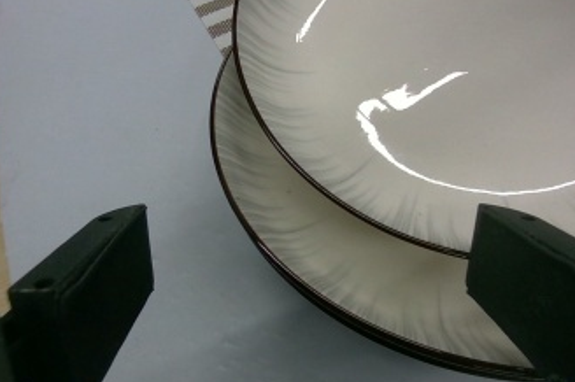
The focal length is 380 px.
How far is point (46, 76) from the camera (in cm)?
21.8
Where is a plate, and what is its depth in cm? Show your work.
Location: (435, 314)
Edge pixels: (213, 130), (498, 376)
Size in the image = sqrt((498 - 213)^2 + (376 - 130)^2) = 376 px
Real size ≈ 10.5 cm
Distance from the camera = focal length * real size / size in the image = 380 * 10.5 / 376 = 10.6 cm
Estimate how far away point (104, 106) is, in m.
0.20
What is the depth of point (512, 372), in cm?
7.5
